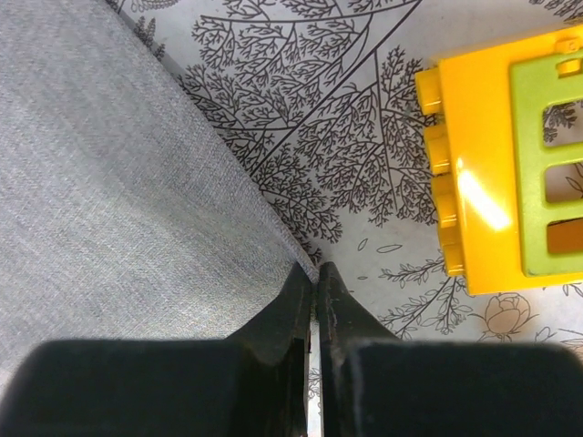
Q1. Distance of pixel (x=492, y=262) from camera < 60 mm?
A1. no

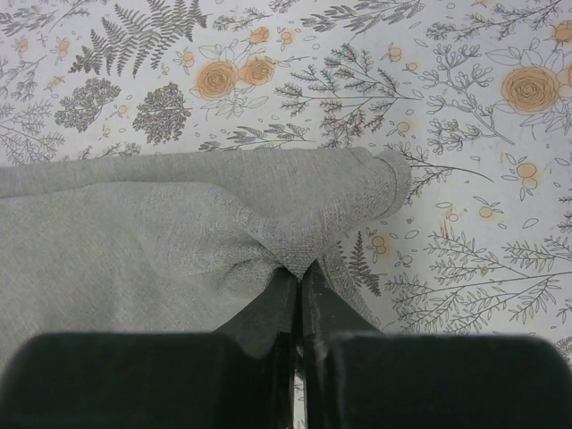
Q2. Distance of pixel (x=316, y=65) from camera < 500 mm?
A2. yes

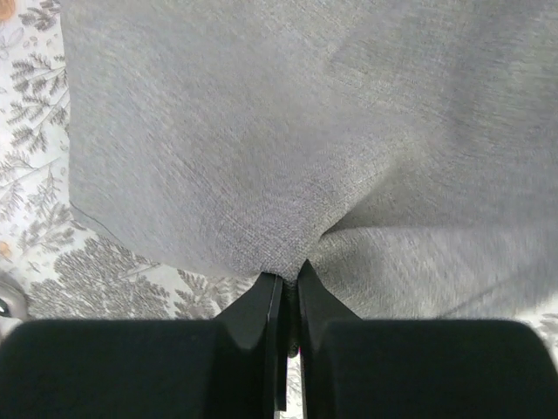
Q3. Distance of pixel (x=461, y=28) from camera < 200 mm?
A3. no

